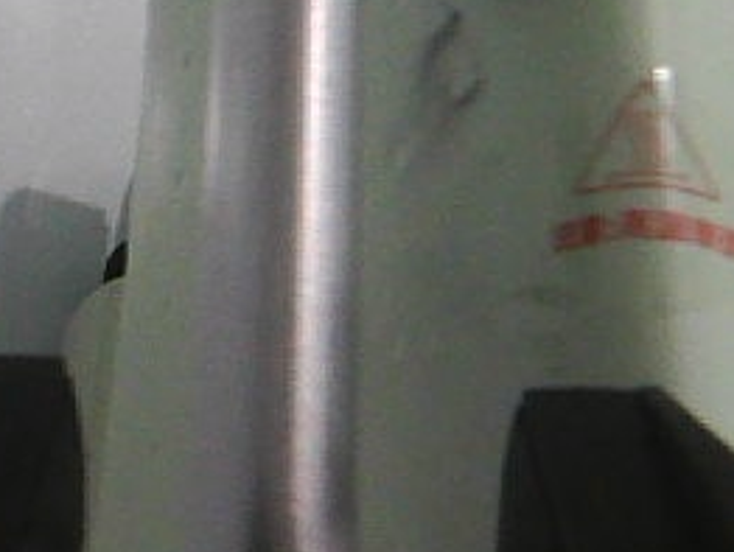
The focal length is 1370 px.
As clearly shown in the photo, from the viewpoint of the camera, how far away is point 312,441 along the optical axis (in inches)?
4.70

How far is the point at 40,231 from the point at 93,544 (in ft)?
0.534

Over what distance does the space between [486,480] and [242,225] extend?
0.044m

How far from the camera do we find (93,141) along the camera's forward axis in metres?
0.390

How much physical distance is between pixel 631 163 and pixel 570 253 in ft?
0.040

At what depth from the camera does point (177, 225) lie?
0.227 meters

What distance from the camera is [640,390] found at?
0.114m

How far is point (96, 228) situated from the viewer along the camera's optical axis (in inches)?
15.09

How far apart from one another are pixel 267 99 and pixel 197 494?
3.8 cm

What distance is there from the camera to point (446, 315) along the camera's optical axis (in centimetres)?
17.0

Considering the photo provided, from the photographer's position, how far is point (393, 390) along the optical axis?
17.5 cm

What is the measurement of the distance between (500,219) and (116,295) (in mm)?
198

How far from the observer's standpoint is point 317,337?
123 mm

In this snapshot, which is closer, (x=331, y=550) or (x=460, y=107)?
(x=331, y=550)

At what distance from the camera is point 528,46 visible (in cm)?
16.8

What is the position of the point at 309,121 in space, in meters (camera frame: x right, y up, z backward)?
(-0.006, 0.015, -0.133)

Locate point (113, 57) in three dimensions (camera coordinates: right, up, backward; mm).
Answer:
(-75, 65, -401)

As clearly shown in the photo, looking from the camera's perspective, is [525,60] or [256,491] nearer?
[256,491]

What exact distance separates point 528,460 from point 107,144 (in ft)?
0.994

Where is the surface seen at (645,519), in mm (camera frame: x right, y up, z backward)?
(20, -17, -100)
